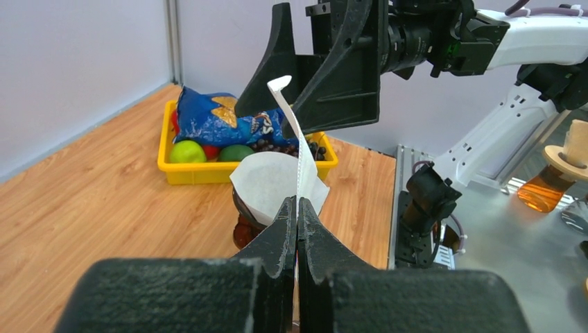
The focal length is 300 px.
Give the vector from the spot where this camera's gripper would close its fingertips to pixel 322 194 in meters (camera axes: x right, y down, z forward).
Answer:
(0.027, 0.011, 0.188)

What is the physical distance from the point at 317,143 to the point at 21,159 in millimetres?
605

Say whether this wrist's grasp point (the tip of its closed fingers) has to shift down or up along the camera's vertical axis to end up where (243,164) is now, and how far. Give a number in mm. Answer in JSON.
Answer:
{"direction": "up", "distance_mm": 23}

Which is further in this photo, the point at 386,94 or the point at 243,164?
the point at 386,94

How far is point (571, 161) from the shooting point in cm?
69.6

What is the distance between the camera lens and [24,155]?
57.9 centimetres

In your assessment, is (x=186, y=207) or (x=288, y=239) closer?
(x=288, y=239)

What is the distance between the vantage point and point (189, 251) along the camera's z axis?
0.505 metres

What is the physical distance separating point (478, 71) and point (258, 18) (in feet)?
2.065

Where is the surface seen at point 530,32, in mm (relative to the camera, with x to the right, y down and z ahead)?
(262, -155, 336)

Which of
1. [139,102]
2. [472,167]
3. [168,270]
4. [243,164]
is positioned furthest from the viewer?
[139,102]

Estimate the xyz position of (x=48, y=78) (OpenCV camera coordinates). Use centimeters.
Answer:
(-48.9, -17.6, 57.7)

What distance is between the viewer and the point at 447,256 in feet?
1.962

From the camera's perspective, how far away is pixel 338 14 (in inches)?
9.77

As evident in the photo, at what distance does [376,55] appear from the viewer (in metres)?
0.222

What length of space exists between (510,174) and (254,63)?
77.6cm

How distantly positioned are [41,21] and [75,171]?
27.5 cm

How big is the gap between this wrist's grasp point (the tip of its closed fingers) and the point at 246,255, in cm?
7.0

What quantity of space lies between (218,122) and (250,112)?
34.4 centimetres

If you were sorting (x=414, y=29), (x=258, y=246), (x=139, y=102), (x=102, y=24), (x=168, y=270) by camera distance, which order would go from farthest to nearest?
(x=139, y=102), (x=102, y=24), (x=414, y=29), (x=258, y=246), (x=168, y=270)

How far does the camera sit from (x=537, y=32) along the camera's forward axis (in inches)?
13.48

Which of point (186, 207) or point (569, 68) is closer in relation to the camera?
point (569, 68)

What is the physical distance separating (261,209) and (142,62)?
0.713 m

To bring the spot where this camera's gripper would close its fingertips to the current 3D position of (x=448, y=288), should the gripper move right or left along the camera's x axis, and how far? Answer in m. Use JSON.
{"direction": "right", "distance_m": 0.017}

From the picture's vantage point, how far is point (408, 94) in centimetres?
79.4

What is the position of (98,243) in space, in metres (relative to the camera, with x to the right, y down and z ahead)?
(-0.328, 0.121, 0.483)

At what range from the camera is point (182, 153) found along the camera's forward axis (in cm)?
58.4
